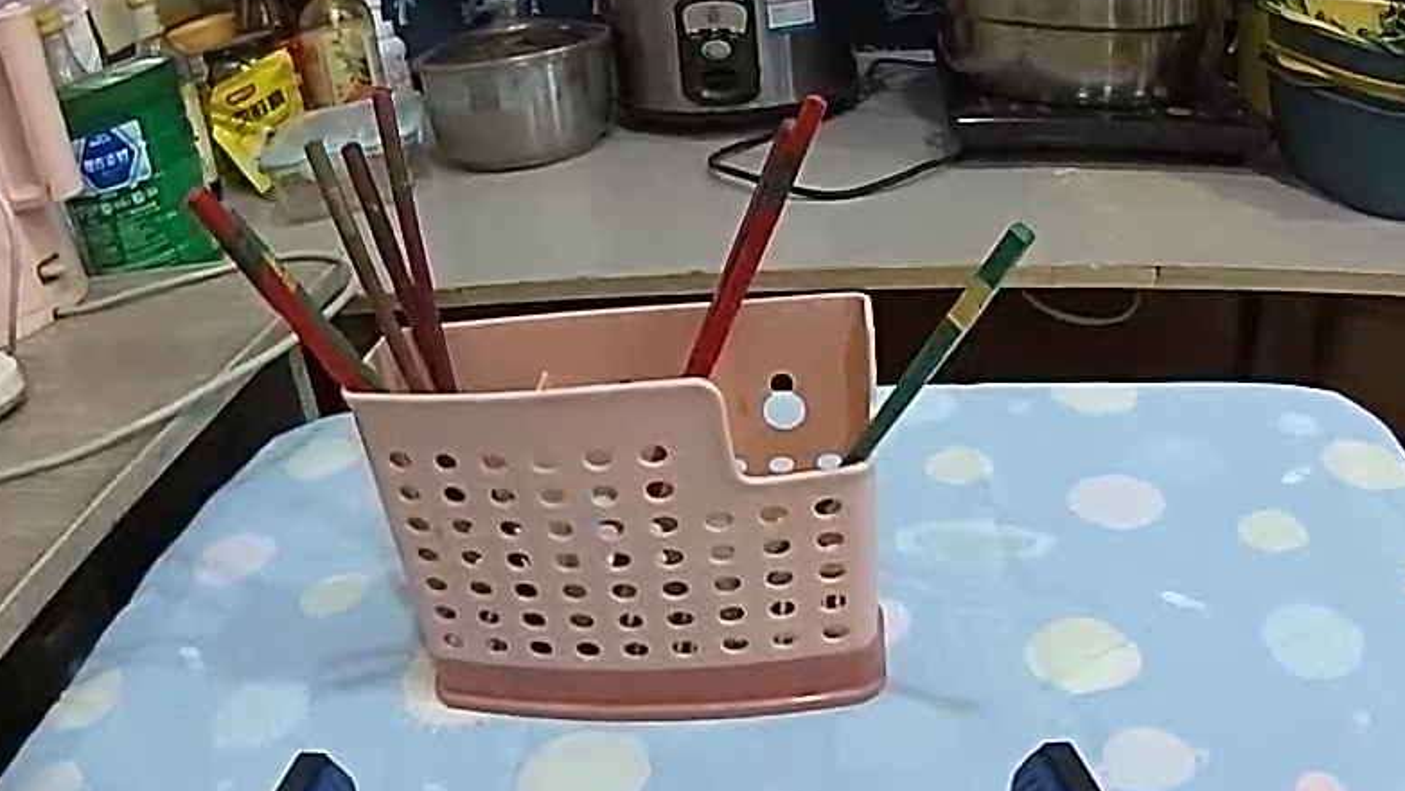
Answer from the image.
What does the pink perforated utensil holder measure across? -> 7.0 inches wide.
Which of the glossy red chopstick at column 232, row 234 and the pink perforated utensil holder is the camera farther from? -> The pink perforated utensil holder, by depth.
